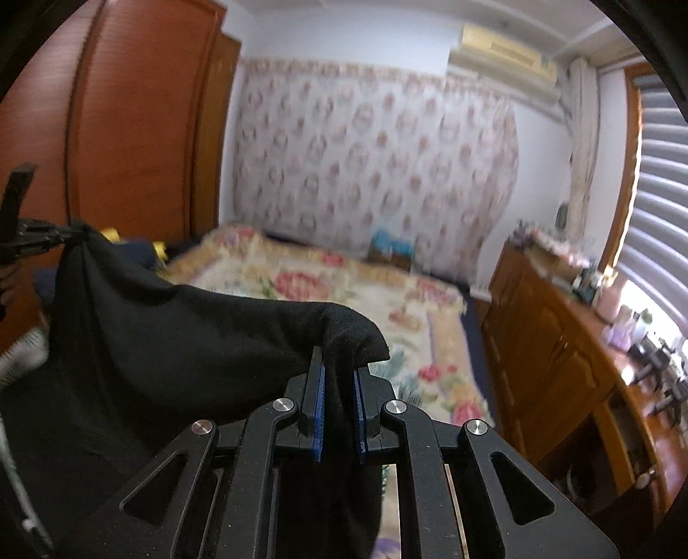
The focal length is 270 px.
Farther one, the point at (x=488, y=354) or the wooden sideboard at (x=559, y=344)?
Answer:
point at (x=488, y=354)
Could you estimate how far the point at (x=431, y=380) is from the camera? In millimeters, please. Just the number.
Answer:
746
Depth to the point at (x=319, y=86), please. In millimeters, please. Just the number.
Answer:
1619
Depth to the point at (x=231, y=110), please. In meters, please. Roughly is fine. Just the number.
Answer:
1.82
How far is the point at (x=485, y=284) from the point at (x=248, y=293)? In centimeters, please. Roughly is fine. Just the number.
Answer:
183
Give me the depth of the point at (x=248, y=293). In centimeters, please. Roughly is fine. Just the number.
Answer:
99
